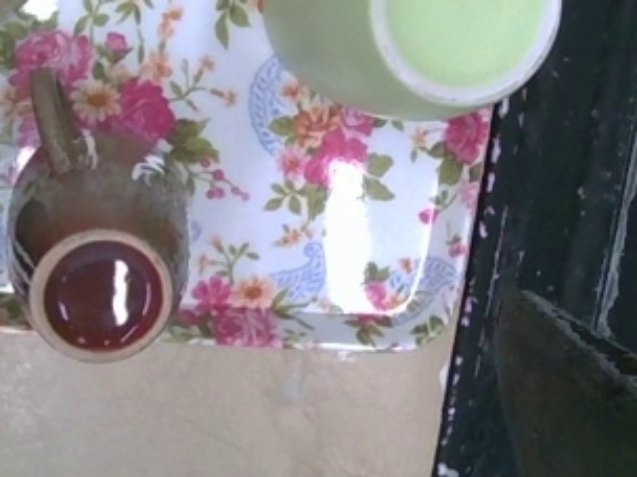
### With the spot at pixel (84, 21) as zero, what's the depth of the spot at pixel (420, 348), in cm? Return JSON.
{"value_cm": 7.2}

### Does the spot at pixel (137, 210) sit beyond the 10 centimeters mark from the camera? Return JSON.
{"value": true}

### Would you say the spot at pixel (168, 239) is behind the spot at pixel (447, 446), depth-wise, from the camera's view? Return JSON.
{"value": false}

### Tell me whether the spot at pixel (61, 199) is closer to the camera than the spot at pixel (323, 247). Return JSON.
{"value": true}

### How far is the spot at pixel (323, 247) to the spot at pixel (447, 446), in cm? Return JSON.
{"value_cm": 10.9}

### How far is the spot at pixel (137, 210) away from the spot at pixel (84, 21), in cm? Return JSON.
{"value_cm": 8.9}

### The spot at pixel (168, 239) to the spot at pixel (420, 348), how far, in cm? Return JSON.
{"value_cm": 15.5}

